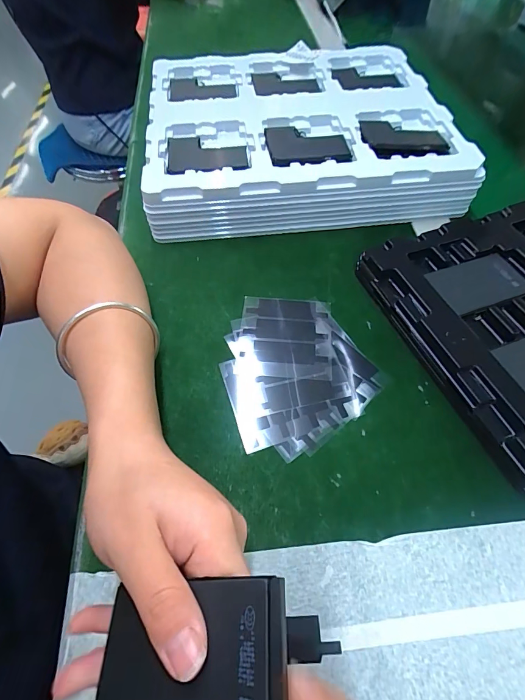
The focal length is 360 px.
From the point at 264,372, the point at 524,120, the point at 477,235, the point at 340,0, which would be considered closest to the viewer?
the point at 264,372

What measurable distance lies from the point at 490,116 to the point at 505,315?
112.7cm

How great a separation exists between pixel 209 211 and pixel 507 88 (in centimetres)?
117.0

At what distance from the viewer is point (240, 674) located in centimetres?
12.0

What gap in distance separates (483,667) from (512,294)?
25.7 cm

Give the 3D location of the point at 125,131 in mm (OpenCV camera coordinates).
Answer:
(-344, -546, 908)

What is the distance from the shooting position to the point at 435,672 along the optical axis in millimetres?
188

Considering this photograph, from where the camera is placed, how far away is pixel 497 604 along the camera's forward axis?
0.667 feet

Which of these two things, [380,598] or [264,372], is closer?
[380,598]

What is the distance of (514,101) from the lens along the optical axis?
103.3 centimetres

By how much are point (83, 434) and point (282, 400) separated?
296mm

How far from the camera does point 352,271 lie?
34.3 cm

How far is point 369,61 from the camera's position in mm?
492

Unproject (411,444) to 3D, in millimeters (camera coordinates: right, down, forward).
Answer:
(104, 66, 253)

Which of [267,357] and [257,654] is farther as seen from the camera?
[267,357]

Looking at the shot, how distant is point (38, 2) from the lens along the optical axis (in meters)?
0.737

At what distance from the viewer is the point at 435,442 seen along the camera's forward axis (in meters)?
0.255

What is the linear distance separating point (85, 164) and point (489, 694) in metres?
1.310

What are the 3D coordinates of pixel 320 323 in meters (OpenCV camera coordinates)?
(0.049, -0.022, 0.307)

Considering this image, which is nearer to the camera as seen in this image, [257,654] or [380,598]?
[257,654]

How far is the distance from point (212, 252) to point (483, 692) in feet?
1.200

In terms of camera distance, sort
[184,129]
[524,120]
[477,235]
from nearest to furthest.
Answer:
[477,235], [184,129], [524,120]

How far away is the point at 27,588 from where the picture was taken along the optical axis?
0.774 ft
